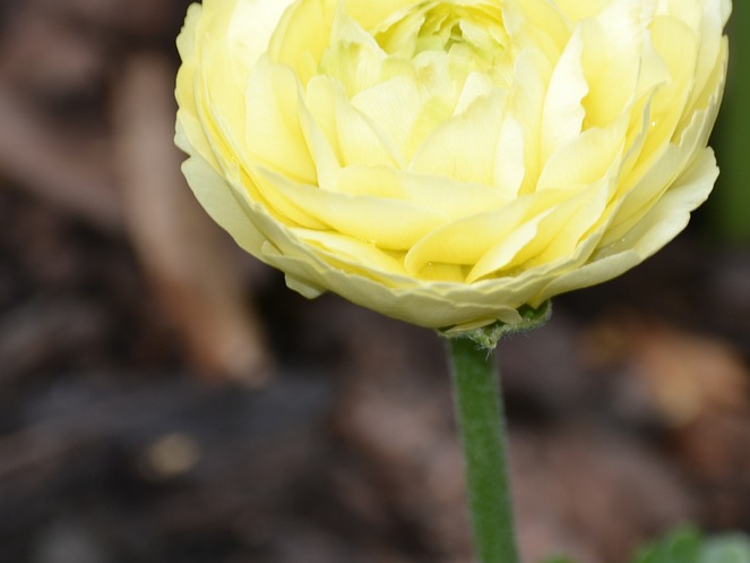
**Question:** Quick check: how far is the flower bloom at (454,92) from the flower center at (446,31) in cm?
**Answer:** 0.9 centimeters

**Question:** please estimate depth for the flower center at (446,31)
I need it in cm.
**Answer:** 27.6 centimeters

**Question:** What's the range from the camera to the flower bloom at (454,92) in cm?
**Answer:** 27.1 centimeters

